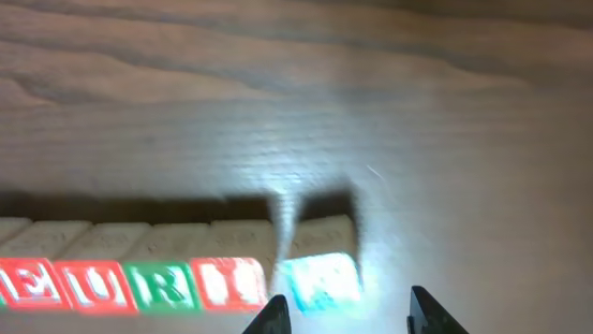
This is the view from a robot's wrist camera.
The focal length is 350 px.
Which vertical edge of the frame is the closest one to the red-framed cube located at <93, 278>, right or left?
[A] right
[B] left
[B]

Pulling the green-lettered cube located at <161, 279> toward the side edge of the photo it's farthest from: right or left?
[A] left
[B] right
[B]

